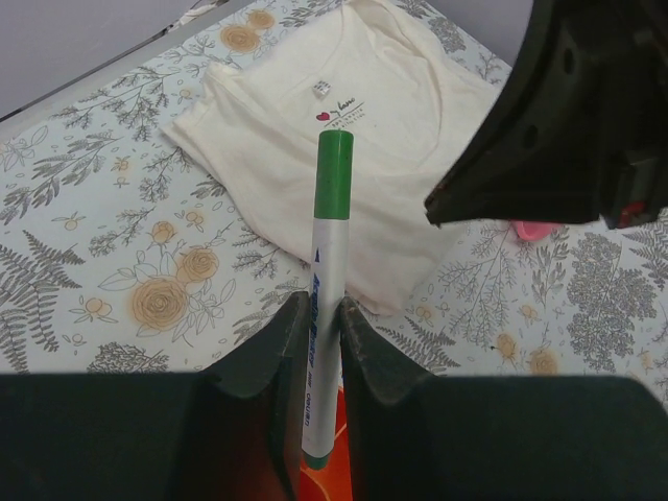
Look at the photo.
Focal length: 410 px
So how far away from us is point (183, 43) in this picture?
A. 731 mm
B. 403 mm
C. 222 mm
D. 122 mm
B.
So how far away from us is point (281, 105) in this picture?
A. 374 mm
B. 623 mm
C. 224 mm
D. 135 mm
A.
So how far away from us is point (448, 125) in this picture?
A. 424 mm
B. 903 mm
A.
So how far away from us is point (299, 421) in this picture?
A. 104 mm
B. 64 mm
A.
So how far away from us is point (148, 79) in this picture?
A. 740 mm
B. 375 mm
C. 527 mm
B.
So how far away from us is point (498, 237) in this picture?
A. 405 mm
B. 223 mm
A.
